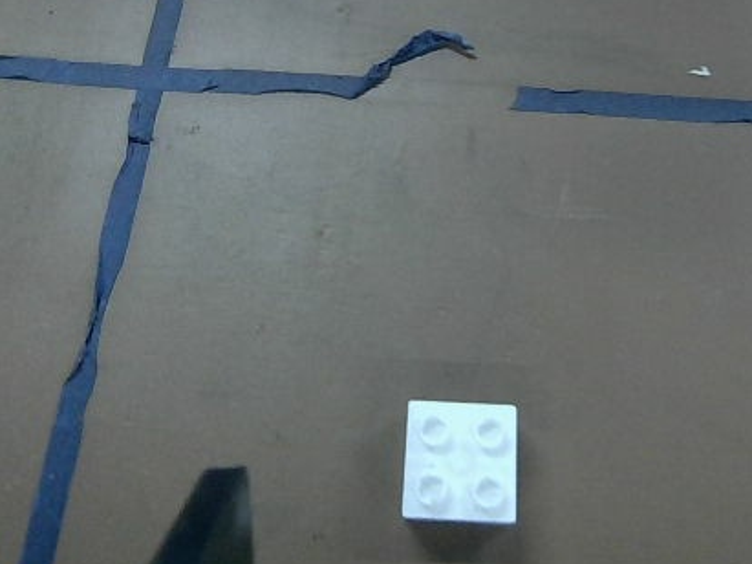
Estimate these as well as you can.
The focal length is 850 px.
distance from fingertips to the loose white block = 8 centimetres.
